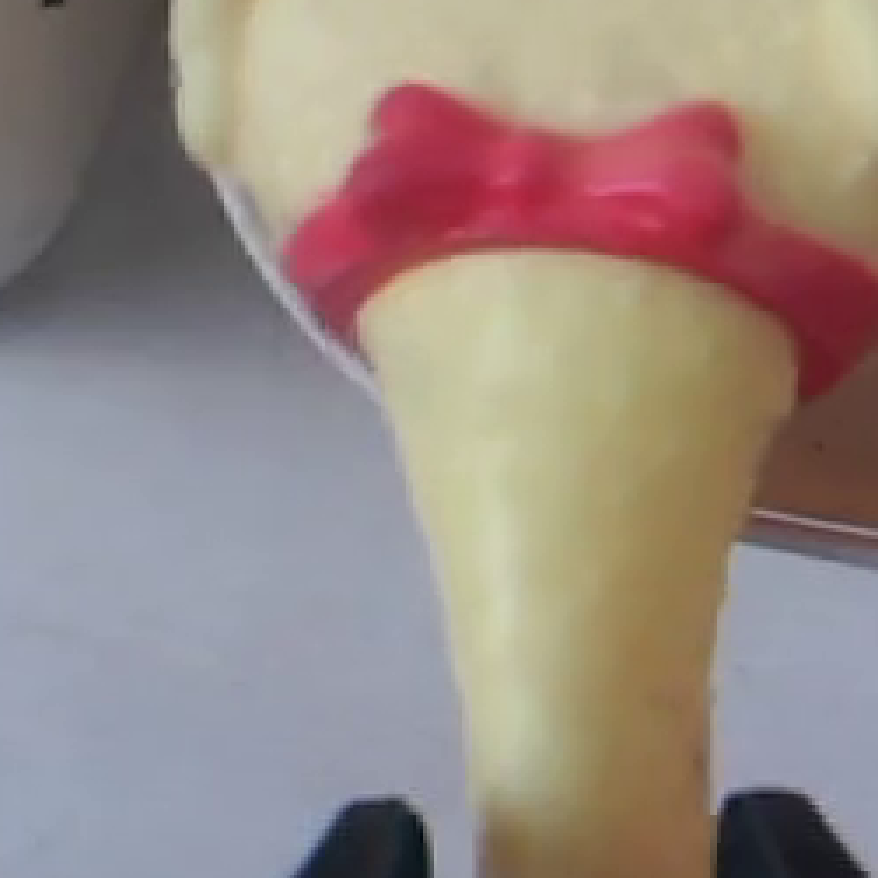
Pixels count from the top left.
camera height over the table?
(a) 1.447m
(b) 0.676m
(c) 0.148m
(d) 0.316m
(d) 0.316m
